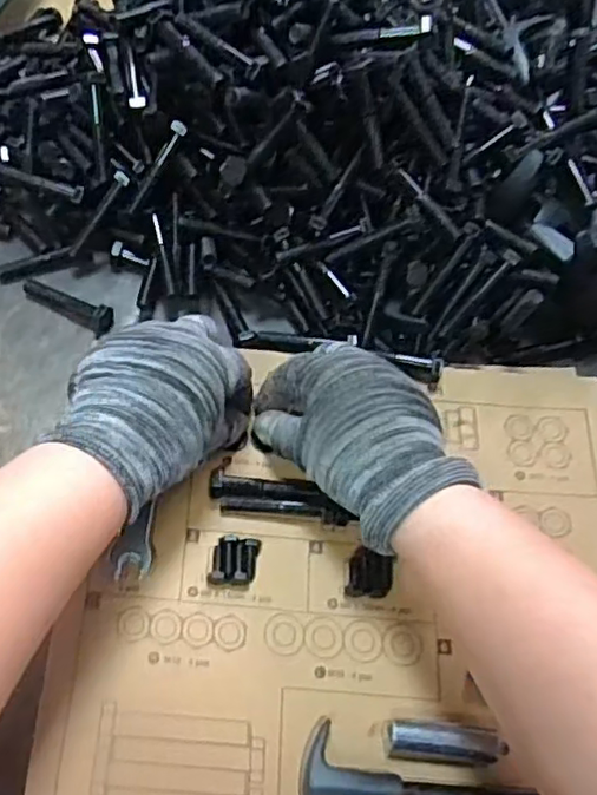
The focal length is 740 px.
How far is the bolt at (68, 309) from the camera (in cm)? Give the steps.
Endpoints: (22, 290), (113, 323)
Actual size ≈ 6.0 cm
Size in pixels = √((113 - 22)² + (323 - 290)²) = 97 px
Depth = focal length × actual size / size in pixels = 740 × 6.0 / 97 = 45.8 cm
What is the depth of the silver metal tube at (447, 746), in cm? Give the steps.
Endpoints: (386, 738), (508, 749)
Actual size ≈ 5.7 cm
Size in pixels = √((508 - 386)² + (749 - 738)²) = 122 px
Depth = focal length × actual size / size in pixels = 740 × 5.7 / 122 = 34.6 cm
